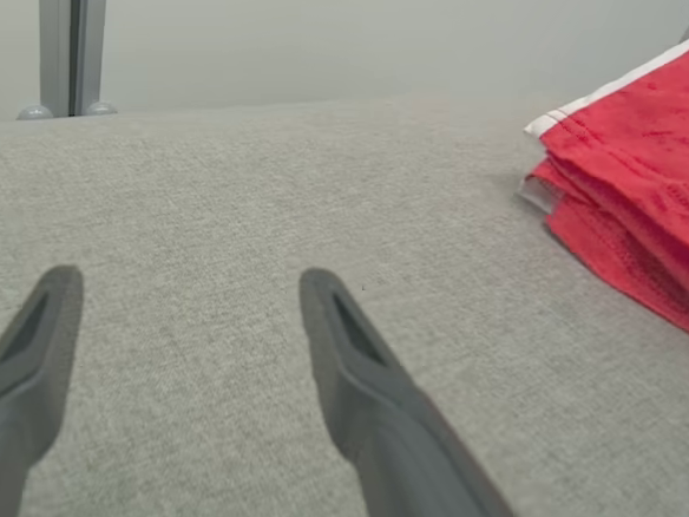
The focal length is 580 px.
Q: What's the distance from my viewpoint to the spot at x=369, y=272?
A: about 22.0 cm
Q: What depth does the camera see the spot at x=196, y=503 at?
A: about 13.0 cm
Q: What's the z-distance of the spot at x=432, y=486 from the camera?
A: about 6.7 cm
